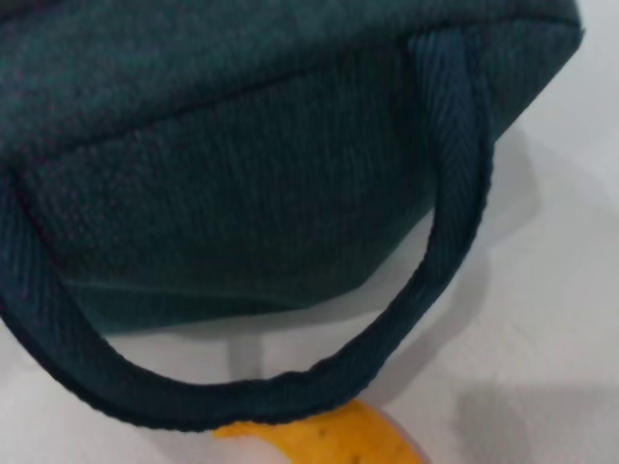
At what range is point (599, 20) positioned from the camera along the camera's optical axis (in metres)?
0.403

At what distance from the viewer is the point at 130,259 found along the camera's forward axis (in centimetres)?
15.6

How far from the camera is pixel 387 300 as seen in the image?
294 mm

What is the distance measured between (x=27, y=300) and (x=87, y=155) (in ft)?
0.115

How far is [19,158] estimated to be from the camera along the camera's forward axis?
0.433 ft

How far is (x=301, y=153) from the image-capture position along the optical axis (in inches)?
5.93

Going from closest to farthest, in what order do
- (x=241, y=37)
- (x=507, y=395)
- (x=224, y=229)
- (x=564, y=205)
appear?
1. (x=241, y=37)
2. (x=224, y=229)
3. (x=507, y=395)
4. (x=564, y=205)

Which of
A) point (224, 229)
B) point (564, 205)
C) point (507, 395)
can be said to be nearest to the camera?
point (224, 229)

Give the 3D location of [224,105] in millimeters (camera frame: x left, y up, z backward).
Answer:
(21, 30, -138)

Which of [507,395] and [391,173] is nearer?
[391,173]

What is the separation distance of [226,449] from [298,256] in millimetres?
121

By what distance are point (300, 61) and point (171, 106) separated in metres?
0.031

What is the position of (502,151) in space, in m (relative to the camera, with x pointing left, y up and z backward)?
(-0.110, 0.049, -0.347)

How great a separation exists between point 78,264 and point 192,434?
0.136 metres

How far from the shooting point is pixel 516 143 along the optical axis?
35.0cm

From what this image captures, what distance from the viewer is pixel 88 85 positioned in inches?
5.25

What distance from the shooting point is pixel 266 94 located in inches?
5.44

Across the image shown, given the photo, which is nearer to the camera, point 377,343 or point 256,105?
point 256,105

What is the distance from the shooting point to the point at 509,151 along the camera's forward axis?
0.347m

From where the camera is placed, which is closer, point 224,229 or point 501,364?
point 224,229

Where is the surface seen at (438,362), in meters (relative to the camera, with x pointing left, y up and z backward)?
(-0.058, -0.061, -0.276)

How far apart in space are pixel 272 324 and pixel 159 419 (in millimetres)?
130

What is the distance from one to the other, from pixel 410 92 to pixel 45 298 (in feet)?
0.323
